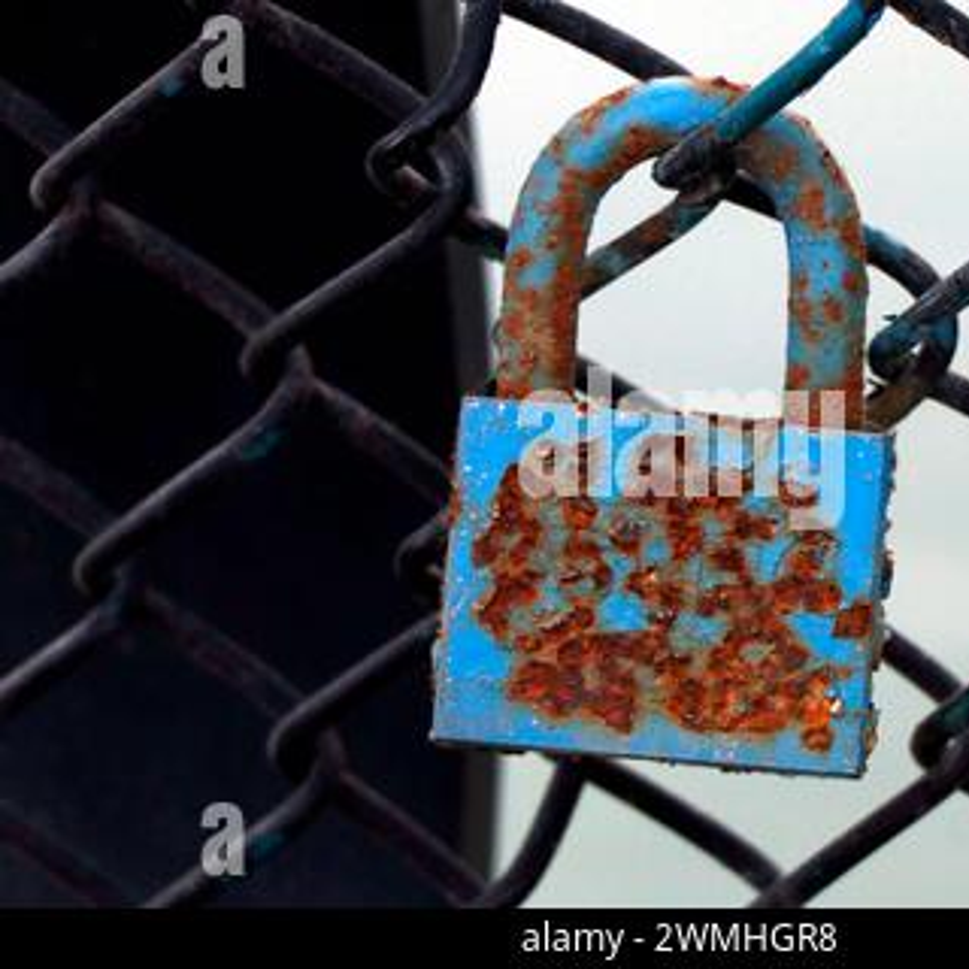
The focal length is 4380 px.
[request] quick check: point <107, 607> or point <667, 646> closer to cam?
[reply] point <667, 646>
[request] Between the padlock shackle at <607, 165> and the padlock at <670, 504>, how far is it (millimetres)?
[reply] 34
[request] what is distance between point <107, 607> and point <755, 113>
Answer in millimetres.
[reply] 120
[request] Say whether the padlock shackle is located less than 900 mm from the camera that shot this. Return a boolean.
[reply] true
[request] Can you tell how far point <779, 98> is from the camera (millimetres)?
[reply] 415
[request] Determine whether the padlock at <670, 504> is positioned at a distance of less than 200 mm from the camera. Return a boolean.
[reply] false
